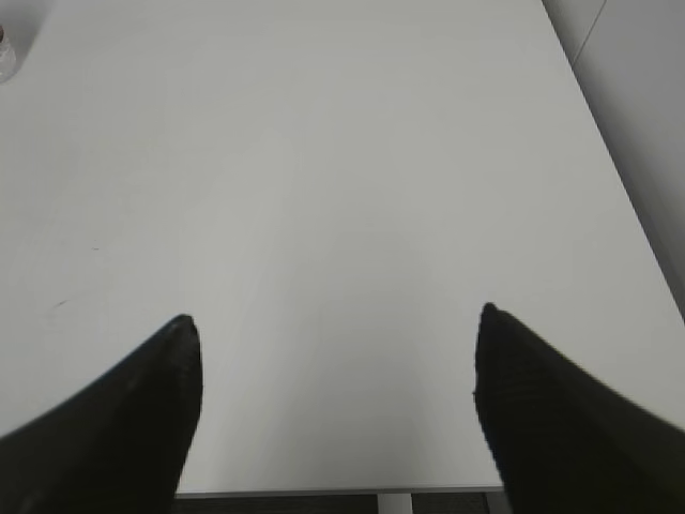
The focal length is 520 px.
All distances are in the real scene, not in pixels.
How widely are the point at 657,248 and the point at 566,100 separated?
166 mm

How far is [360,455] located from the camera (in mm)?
316

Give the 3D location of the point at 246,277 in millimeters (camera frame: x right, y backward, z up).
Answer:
(-71, -379, -29)

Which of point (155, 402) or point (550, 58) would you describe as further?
point (550, 58)

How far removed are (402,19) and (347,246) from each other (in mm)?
313

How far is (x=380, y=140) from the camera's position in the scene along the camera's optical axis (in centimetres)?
47.1

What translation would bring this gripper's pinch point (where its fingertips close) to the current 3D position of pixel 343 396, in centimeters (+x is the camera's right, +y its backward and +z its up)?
(0.0, -21.4, -7.6)

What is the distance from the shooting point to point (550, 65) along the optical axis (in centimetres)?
55.4

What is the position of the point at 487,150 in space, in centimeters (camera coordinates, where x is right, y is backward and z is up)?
(12.8, -47.4, 7.9)

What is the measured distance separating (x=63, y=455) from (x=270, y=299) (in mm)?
303

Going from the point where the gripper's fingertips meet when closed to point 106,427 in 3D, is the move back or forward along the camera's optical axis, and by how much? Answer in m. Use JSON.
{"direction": "back", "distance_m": 0.045}

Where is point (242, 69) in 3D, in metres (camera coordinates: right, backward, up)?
(-0.100, -0.514, 0.164)

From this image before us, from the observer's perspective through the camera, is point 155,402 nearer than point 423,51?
Yes

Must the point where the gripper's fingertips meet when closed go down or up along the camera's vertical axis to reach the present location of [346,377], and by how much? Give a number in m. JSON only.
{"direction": "down", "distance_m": 0.066}

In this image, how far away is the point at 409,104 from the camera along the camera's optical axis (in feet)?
1.651

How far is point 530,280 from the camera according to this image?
39.7cm

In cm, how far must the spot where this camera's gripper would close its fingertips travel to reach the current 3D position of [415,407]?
23.4

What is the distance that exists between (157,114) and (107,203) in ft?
0.345

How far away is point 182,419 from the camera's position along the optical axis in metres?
0.106

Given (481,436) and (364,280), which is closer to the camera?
(481,436)

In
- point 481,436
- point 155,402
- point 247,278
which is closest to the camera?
point 155,402

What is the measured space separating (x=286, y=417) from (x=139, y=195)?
0.211 metres

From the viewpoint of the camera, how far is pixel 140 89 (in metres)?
0.486

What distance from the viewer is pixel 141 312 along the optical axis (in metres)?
0.358

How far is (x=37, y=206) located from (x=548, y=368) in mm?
413

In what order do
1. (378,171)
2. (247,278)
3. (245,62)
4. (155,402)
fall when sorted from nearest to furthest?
(155,402) → (247,278) → (378,171) → (245,62)

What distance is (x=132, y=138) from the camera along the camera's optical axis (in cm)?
45.0
